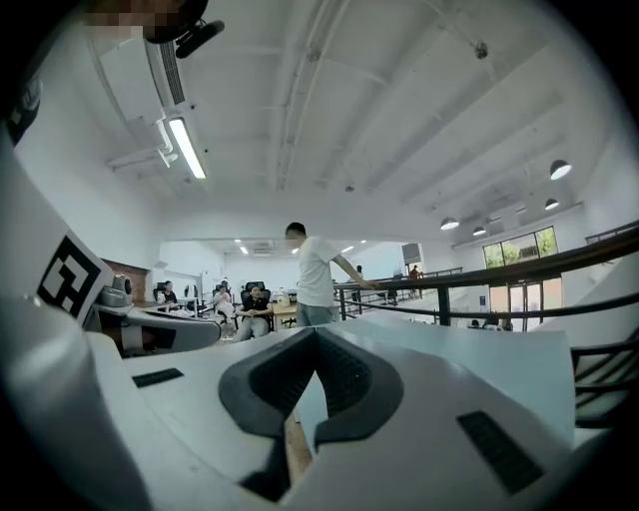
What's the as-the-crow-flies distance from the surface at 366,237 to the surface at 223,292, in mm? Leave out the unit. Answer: 4293
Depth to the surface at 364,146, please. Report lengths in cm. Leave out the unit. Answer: 262.6
